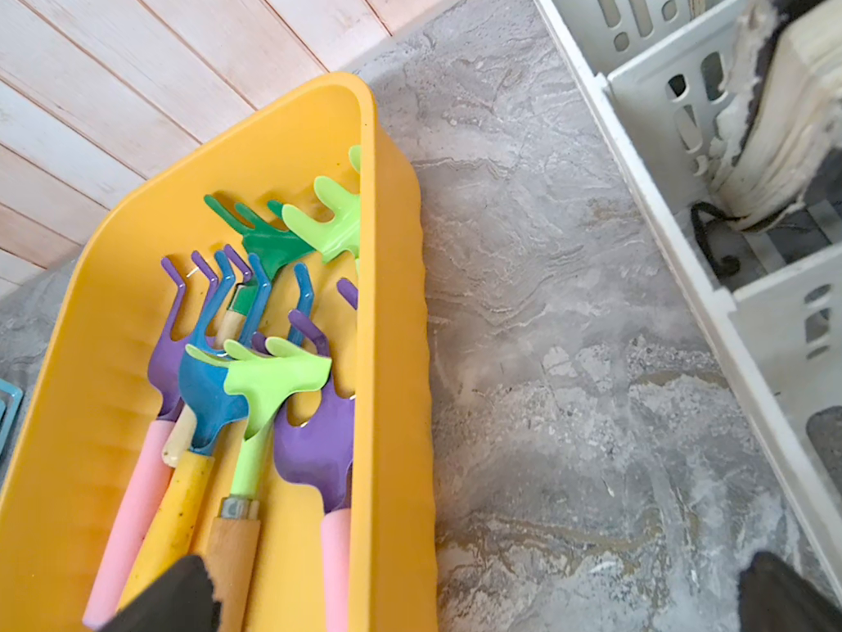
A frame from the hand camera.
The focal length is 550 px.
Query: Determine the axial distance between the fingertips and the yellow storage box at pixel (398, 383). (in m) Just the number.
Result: 0.112
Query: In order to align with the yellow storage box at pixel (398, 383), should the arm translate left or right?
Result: left
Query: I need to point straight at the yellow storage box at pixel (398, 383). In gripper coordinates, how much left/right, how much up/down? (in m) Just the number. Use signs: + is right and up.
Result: [-0.035, -0.043]
